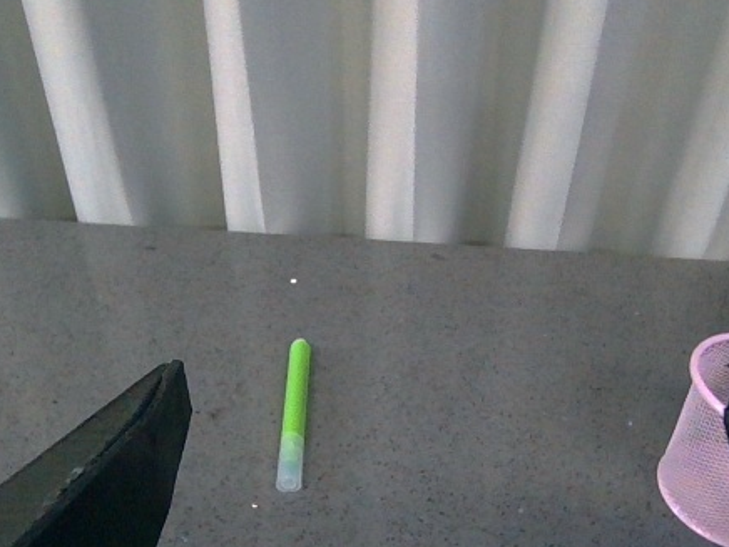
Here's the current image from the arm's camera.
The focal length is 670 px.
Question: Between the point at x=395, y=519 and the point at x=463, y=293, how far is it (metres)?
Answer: Somewhere around 0.252 m.

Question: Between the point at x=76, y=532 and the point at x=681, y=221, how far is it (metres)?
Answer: Somewhere around 0.698 m.

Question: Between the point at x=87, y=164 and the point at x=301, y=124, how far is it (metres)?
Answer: Somewhere around 0.215 m.

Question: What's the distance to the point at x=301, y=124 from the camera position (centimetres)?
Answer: Looks like 64.4 cm.

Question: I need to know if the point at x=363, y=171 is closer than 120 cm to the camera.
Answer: Yes.

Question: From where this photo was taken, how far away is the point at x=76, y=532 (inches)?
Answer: I'd say 2.9 in.

